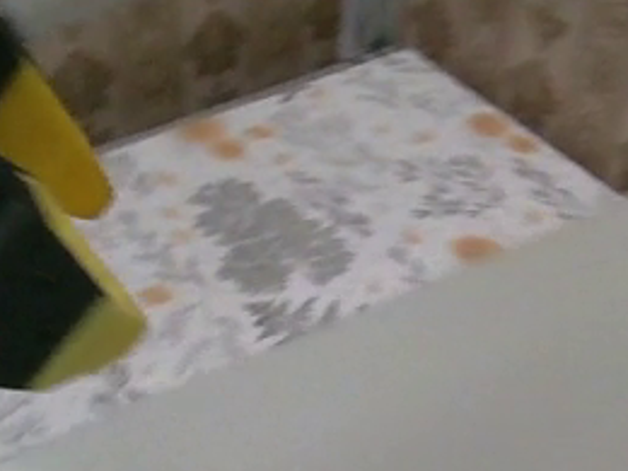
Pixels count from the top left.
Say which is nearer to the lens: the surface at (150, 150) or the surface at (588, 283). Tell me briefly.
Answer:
It's the surface at (588, 283).
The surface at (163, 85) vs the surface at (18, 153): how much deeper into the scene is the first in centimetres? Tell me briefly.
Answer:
Approximately 58.5 centimetres.
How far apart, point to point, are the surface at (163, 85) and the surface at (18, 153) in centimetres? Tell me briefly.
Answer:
Around 59.7 centimetres, point to point.
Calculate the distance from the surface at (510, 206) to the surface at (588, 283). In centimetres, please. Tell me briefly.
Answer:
About 58.9 centimetres.
